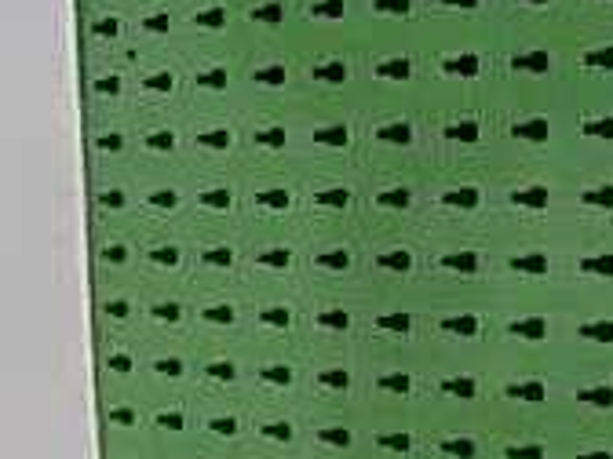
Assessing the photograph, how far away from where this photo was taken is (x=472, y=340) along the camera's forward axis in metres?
0.62

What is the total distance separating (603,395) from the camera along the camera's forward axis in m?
0.60

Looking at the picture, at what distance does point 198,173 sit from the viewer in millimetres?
664

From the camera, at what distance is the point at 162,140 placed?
0.67 m

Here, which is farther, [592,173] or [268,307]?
[268,307]

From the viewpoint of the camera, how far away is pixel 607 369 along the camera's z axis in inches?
23.41

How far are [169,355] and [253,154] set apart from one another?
0.19 metres

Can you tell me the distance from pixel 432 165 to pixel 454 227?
1.98 inches

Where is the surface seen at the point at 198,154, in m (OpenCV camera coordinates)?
(-0.092, -0.063, 0.663)

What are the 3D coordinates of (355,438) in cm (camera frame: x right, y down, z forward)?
(3.9, 17.2, 65.0)

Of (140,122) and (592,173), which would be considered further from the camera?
(140,122)

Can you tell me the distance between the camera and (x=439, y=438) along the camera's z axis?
2.074 ft

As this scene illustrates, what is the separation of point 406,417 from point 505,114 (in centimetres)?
24.8

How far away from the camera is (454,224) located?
0.61 metres

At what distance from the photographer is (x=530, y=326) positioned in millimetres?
613

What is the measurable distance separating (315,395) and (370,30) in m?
0.30

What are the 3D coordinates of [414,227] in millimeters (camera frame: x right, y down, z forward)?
(82, -1, 622)

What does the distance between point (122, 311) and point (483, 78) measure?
1.197ft

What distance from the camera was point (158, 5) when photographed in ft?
2.16

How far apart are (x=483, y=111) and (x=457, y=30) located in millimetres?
63
